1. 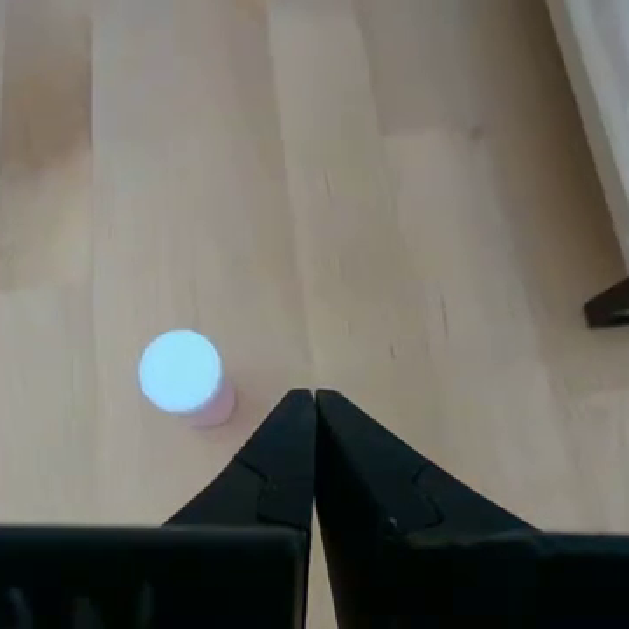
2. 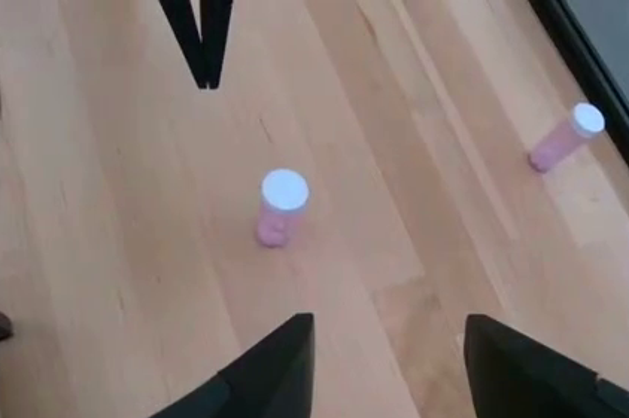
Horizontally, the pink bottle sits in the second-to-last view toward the left.
